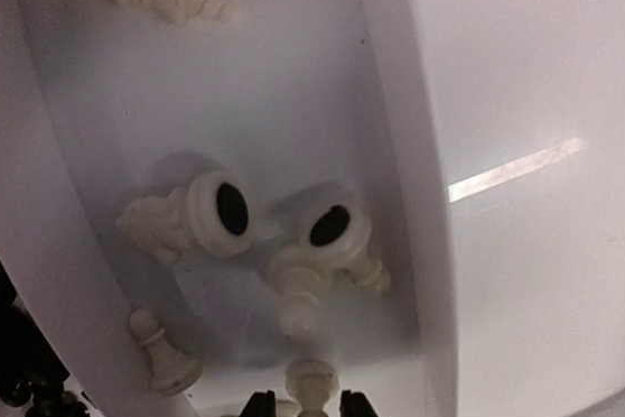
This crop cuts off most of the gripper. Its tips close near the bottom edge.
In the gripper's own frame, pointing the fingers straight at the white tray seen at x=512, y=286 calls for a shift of 0.06 m to the right and 0.03 m up.
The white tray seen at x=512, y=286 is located 0.07 m from the end effector's fingertips.
